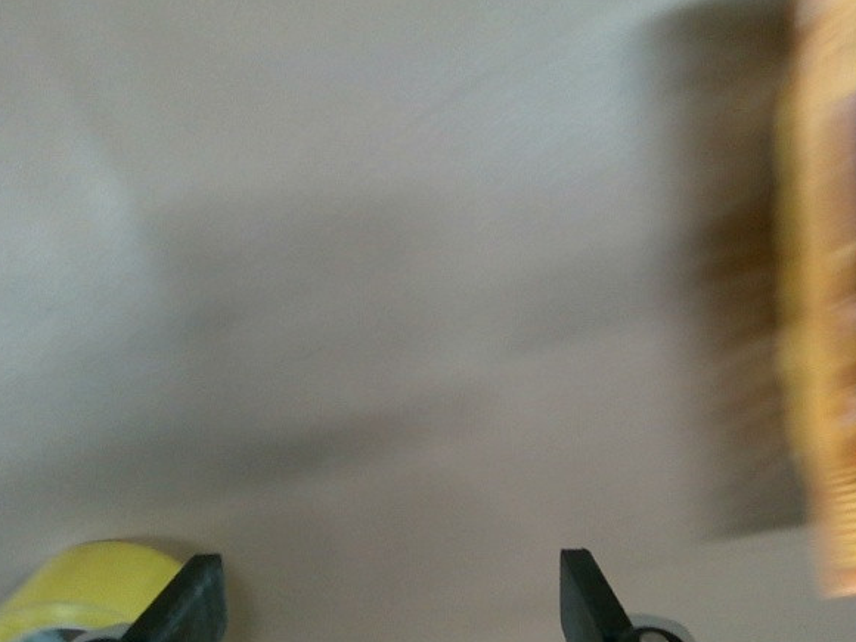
**Question:** From the wrist camera view, is the tape at 99,585 on the gripper's left side? (Y/N)
**Answer:** Y

**Question:** Work out whether, in its camera frame, the gripper shifts up or down to point straight at the tape at 99,585.
**Answer:** down

**Question:** Measured only along the gripper's pointing direction, how far away from the fingertips is the tape at 99,585?
**Answer:** 114 mm

